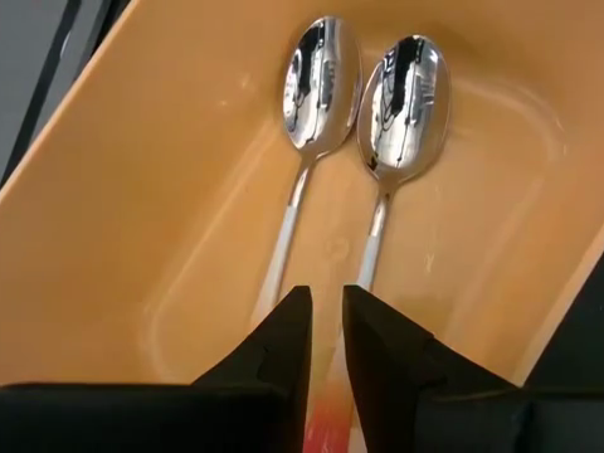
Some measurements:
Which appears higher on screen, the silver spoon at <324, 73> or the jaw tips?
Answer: the silver spoon at <324, 73>
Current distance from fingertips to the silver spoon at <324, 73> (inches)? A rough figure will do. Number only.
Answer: 4
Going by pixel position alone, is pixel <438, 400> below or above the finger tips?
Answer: below
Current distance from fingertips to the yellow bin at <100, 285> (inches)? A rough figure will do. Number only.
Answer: 4
